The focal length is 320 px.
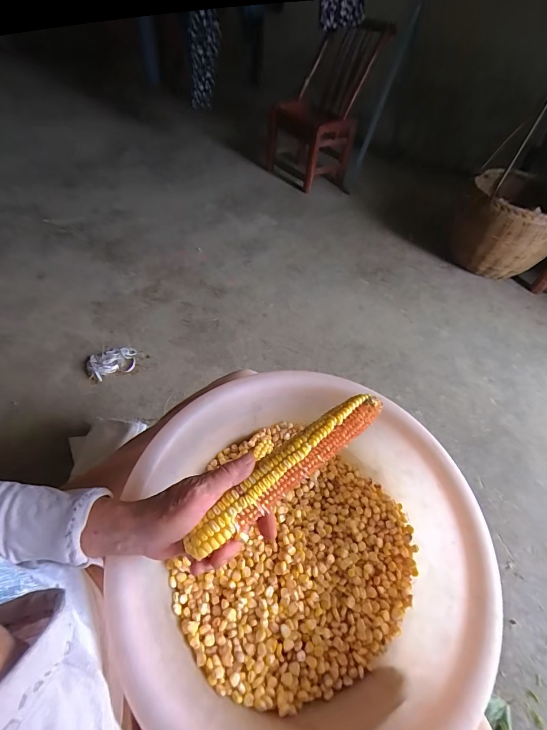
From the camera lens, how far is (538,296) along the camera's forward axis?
1273 mm

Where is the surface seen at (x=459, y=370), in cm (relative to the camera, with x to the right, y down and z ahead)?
(56.7, 1.8, 98.9)

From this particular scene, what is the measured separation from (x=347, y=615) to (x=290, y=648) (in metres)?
0.070

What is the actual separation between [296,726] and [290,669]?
4.0 centimetres

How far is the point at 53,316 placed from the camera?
3.424 ft

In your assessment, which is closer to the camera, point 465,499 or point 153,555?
point 153,555

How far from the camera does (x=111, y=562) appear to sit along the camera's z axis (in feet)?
0.963

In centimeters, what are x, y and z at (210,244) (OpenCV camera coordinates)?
(-24.6, -47.2, 126.6)

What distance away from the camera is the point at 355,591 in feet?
1.200

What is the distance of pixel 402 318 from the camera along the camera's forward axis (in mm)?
1111

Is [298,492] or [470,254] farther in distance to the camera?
[470,254]

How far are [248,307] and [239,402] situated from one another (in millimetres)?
674

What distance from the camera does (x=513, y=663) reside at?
0.586m

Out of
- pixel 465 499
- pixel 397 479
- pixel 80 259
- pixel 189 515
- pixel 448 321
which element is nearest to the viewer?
pixel 189 515

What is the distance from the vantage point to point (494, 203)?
3.662 ft

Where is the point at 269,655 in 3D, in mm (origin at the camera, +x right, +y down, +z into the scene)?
(-4, 290, 324)

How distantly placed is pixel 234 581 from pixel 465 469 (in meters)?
0.677

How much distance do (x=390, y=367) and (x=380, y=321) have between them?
195 mm

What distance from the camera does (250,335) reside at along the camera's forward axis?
100.4 cm

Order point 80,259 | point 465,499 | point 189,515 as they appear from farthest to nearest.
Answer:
1. point 80,259
2. point 465,499
3. point 189,515

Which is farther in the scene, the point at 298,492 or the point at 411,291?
the point at 411,291

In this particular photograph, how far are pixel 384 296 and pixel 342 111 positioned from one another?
32.22 inches

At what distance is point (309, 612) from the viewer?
13.88 inches
